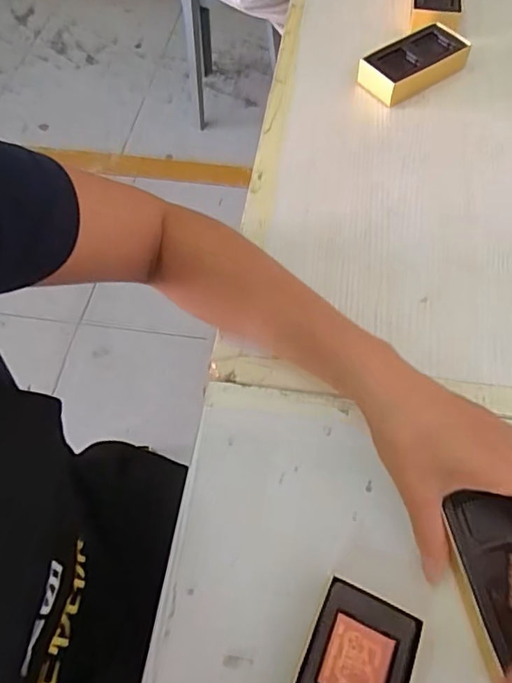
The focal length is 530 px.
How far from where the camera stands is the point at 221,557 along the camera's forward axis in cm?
37.0

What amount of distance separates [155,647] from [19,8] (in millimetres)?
2516

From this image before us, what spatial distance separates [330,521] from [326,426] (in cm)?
6.1

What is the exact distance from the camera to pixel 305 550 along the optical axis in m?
0.366

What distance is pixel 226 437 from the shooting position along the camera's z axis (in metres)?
0.397

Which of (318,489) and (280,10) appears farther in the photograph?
(280,10)

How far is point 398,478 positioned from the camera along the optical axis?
333 millimetres

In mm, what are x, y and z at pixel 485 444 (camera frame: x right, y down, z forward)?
(135, 58, 321)

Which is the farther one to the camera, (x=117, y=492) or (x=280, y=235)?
(x=117, y=492)

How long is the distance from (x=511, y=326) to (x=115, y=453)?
45.0 cm

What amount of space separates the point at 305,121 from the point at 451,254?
0.221 meters

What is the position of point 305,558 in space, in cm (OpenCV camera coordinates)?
(3.3, 13.3, 36.4)

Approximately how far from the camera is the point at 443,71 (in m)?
0.529

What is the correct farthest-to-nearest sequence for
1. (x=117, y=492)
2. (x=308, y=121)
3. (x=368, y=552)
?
(x=117, y=492), (x=308, y=121), (x=368, y=552)

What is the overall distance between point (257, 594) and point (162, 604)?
0.058 m

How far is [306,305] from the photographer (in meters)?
0.359

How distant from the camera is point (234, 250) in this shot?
1.264 feet

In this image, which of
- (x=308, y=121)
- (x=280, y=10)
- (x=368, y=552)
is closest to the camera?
(x=368, y=552)

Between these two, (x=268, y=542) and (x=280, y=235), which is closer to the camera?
(x=268, y=542)

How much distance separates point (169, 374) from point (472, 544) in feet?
3.432

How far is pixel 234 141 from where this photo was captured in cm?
163.8

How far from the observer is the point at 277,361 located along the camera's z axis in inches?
16.36

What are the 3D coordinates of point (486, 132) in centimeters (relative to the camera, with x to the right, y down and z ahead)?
(23.4, -21.2, 49.9)
